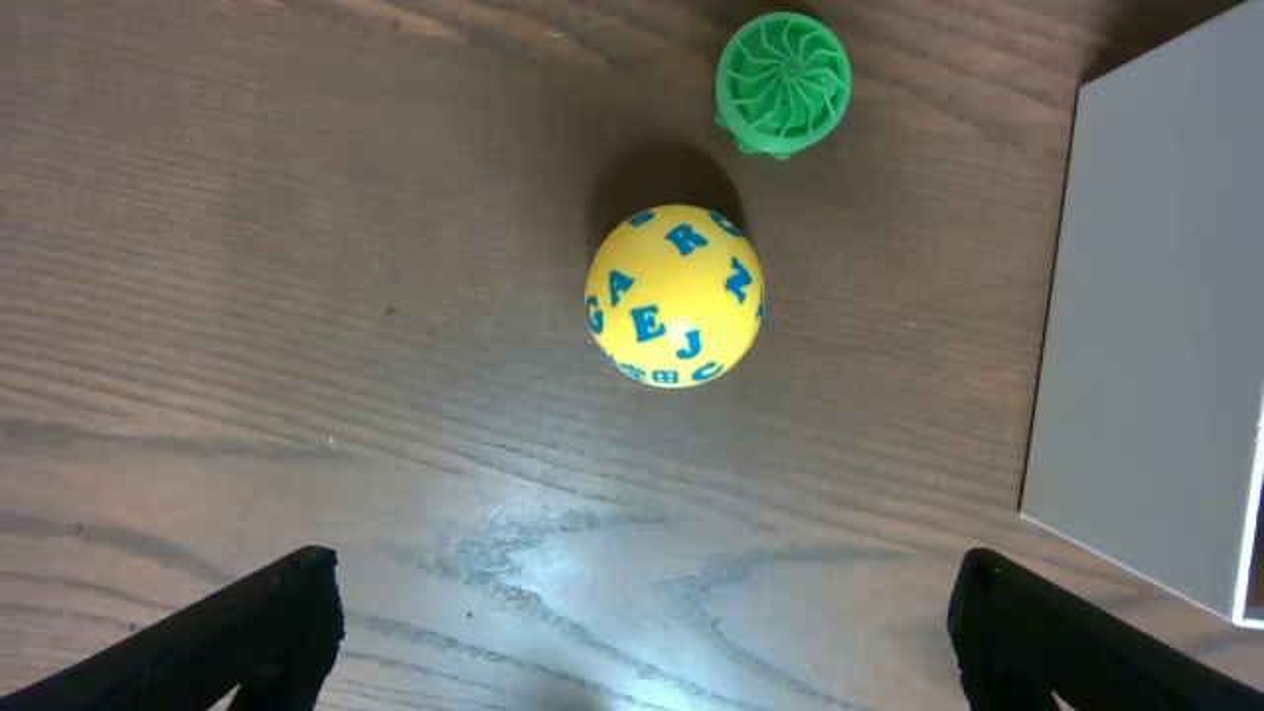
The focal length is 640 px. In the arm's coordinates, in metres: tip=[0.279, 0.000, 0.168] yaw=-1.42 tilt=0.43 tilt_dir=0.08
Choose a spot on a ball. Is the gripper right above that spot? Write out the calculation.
Ball: pixel (674, 295)
Going straight down, the gripper lands at: (621, 422)
Error right in the picture ≈ 0.017 m
Error up in the picture ≈ 0.050 m
Picture right, in the arm's axes = (cos(yaw), sin(yaw)) = (cos(-1.42), sin(-1.42)) = (0.150, -0.989)
Picture up, in the arm's axes = (-sin(yaw), cos(yaw)) = (0.989, 0.150)
Move = error right × picture right + error up × picture up = 0.017 × (0.150, -0.989) + 0.050 × (0.989, 0.150) = (0.052, -0.009) m
New position = tip + move = (0.279, 0.000) + (0.052, -0.009) = (0.331, -0.009) m
Distance to move = √(0.052² + (-0.009)²) = 0.053 m
Lined up (within 0.02 m)? 0.053 ≥ 0.02, so no
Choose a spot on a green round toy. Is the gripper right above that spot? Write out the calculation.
Green round toy: pixel (783, 76)
Going straight down, the gripper lands at: (621, 422)
Error right in the picture ≈ 0.060 m
Error up in the picture ≈ 0.136 m
Picture right, in the arm's axes = (cos(yaw), sin(yaw)) = (cos(-1.42), sin(-1.42)) = (0.150, -0.989)
Picture up, in the arm's axes = (-sin(yaw), cos(yaw)) = (0.989, 0.150)
Move = error right × picture right + error up × picture up = 0.060 × (0.150, -0.989) + 0.136 × (0.989, 0.150) = (0.144, -0.039) m
New position = tip + move = (0.279, 0.000) + (0.144, -0.039) = (0.423, -0.039) m
Distance to move = √(0.144² + (-0.039)²) = 0.149 m
Lined up (within 0.02 m)? 0.149 ≥ 0.02, so no
